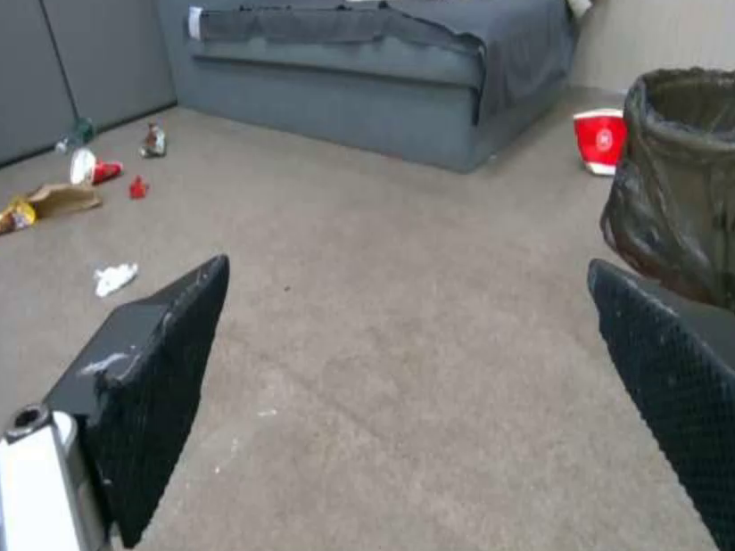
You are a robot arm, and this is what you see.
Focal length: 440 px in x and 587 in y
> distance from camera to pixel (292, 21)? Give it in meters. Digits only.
1.249
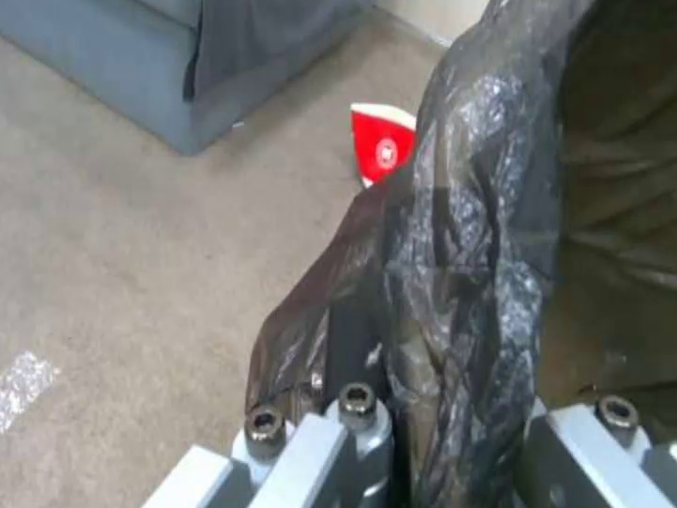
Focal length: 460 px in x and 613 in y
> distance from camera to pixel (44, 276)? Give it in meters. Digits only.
0.552
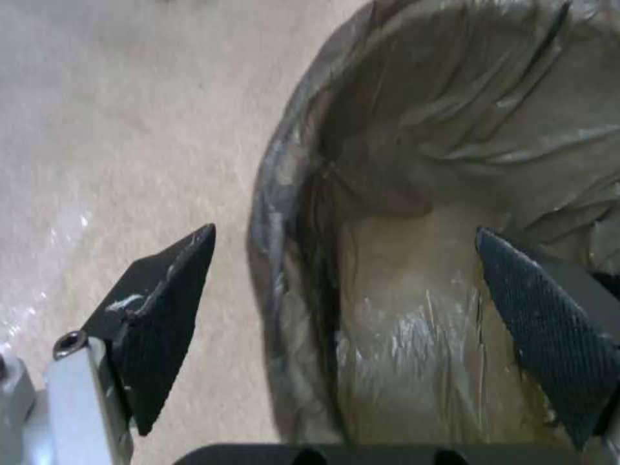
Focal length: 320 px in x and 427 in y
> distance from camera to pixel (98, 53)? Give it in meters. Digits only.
0.481
